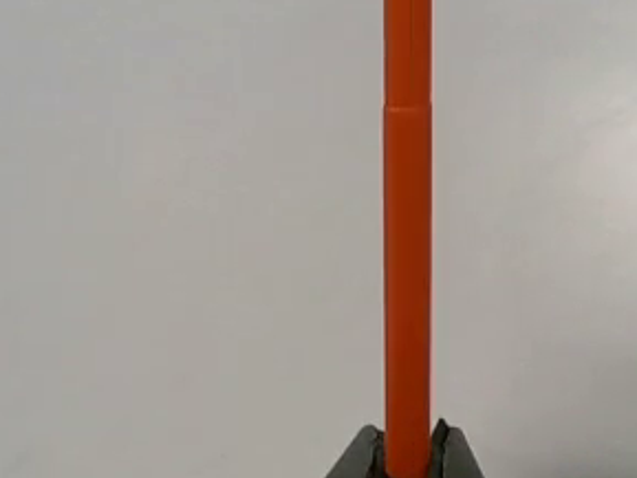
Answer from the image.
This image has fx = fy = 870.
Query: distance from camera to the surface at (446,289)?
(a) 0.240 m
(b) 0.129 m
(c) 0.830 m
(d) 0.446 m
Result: (a) 0.240 m
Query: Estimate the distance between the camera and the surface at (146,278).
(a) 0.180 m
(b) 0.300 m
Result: (b) 0.300 m
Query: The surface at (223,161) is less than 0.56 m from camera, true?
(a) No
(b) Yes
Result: (b) Yes
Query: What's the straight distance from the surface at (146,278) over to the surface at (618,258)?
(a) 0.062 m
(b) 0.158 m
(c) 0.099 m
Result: (b) 0.158 m
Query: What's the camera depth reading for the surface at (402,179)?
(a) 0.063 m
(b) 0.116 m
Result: (b) 0.116 m
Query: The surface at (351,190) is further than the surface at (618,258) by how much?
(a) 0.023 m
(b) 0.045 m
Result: (b) 0.045 m
